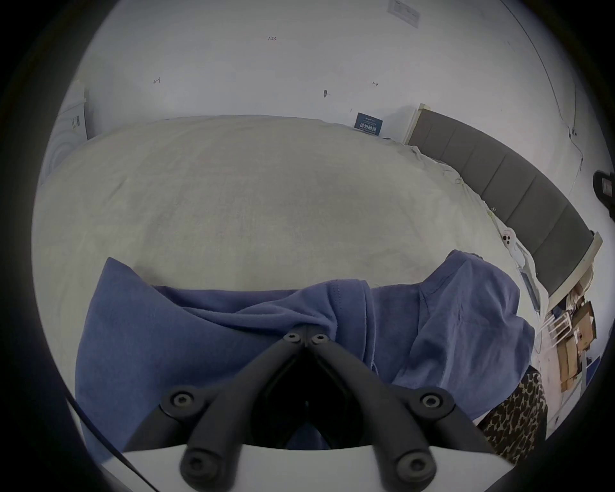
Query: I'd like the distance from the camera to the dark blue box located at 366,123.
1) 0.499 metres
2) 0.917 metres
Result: 2
